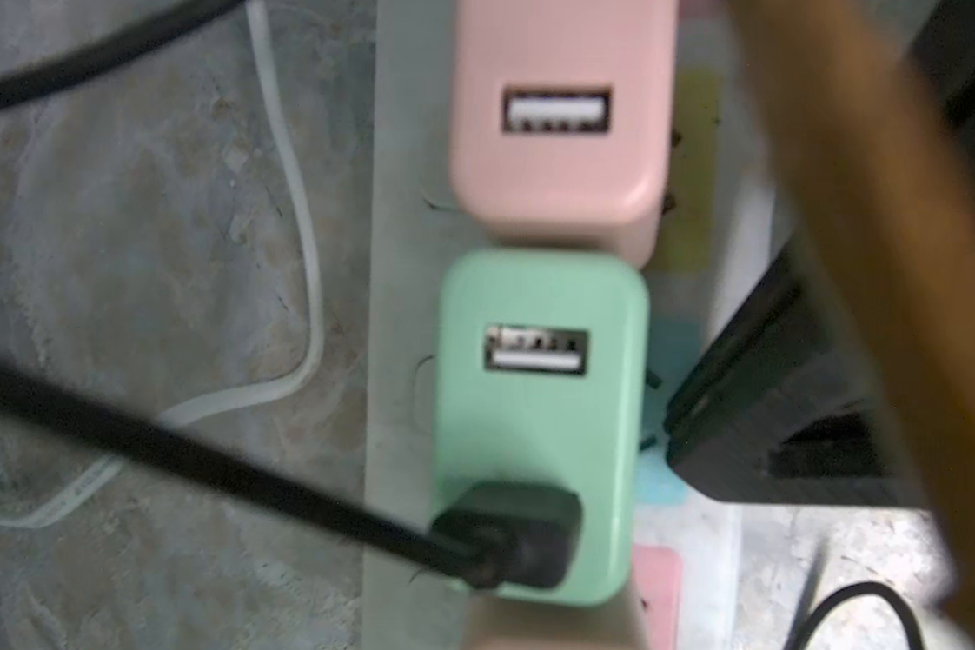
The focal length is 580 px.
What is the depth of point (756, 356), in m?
0.08
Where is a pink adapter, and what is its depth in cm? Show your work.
Pixel: (562, 77)
Edge pixels: (453, 57), (674, 74)
Apparent span = sqrt((674 - 453)^2 + (74 - 57)^2) = 222 px
Physical span: about 2.5 cm
Distance = focal length * physical span / apparent span = 580 * 2.5 / 222 = 6.5 cm
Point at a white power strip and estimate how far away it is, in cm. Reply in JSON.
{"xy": [393, 242], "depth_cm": 11.5}
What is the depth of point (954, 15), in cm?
6.2
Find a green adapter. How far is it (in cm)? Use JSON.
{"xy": [540, 421], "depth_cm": 6.9}
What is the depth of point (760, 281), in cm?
8.3
